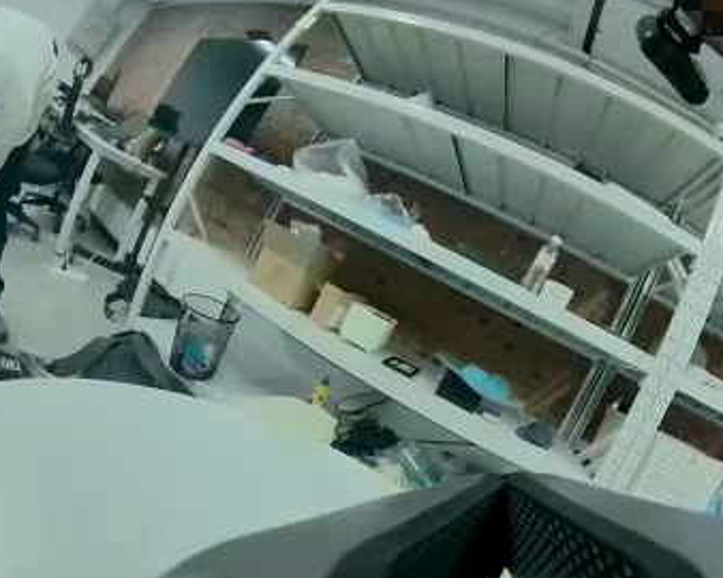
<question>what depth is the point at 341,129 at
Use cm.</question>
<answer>160.8 cm</answer>
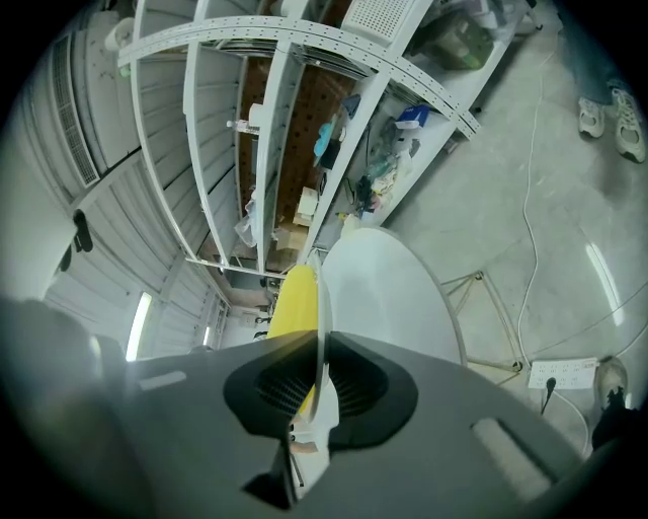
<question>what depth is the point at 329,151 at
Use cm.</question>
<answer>74.1 cm</answer>
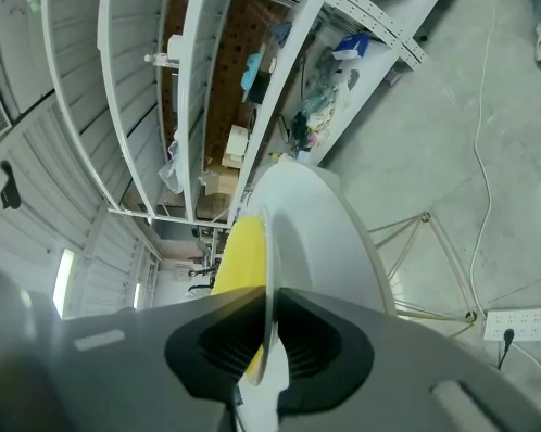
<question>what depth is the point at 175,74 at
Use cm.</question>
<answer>53.7 cm</answer>
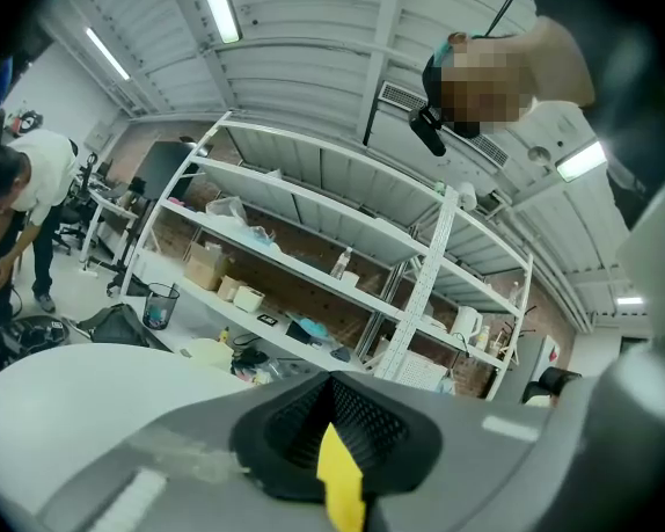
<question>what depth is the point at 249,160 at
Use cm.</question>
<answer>155.2 cm</answer>
